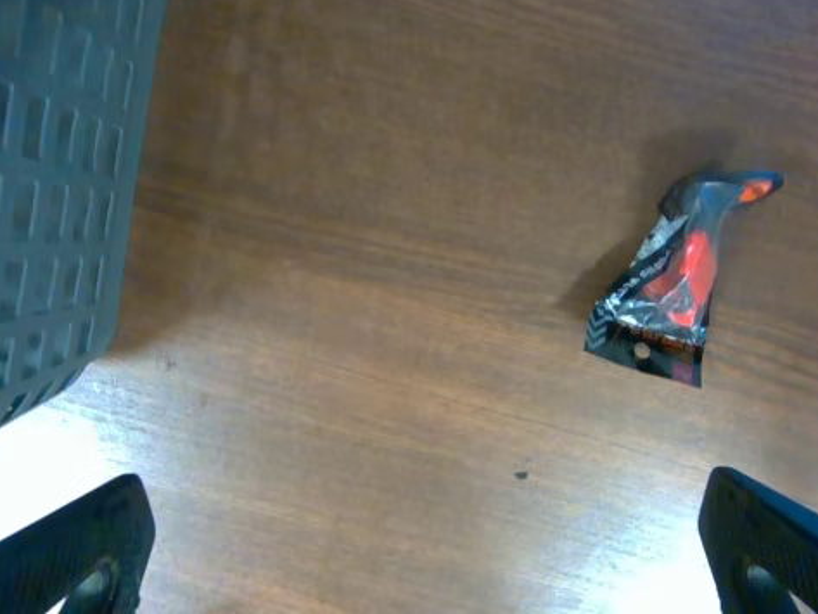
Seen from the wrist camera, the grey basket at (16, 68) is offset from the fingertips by 16.7 cm to the left.
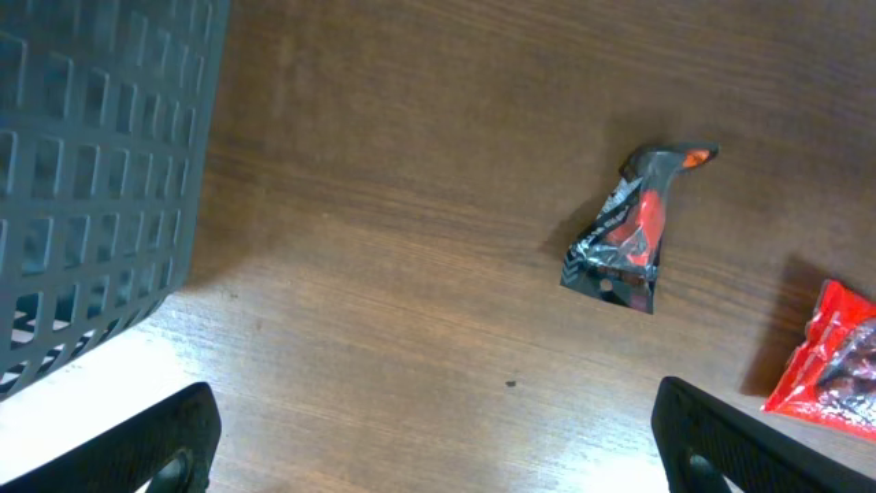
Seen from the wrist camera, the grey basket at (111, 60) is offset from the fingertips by 16.8 cm to the left.
